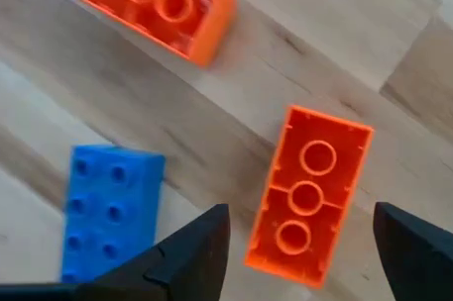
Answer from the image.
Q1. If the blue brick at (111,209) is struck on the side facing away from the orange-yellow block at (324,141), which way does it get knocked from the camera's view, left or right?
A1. Right

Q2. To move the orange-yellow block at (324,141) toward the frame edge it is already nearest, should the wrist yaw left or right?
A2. Left

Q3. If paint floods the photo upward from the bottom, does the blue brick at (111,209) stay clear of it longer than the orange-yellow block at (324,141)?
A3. No

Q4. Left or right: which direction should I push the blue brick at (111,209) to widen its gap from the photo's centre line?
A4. Left

